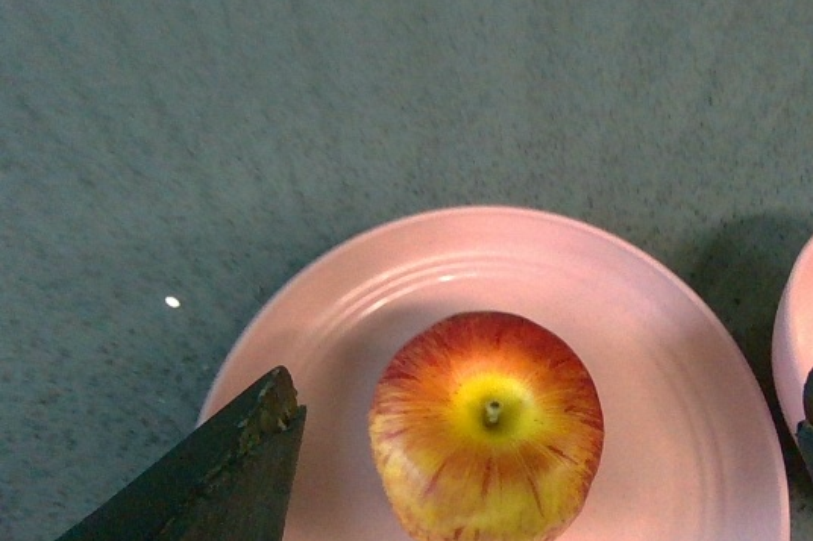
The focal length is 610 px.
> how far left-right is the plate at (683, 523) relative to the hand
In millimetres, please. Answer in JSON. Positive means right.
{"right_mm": 60}
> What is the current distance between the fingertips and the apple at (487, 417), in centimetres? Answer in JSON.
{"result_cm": 7.1}
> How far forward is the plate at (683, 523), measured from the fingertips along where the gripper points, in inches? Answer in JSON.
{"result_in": 2.2}
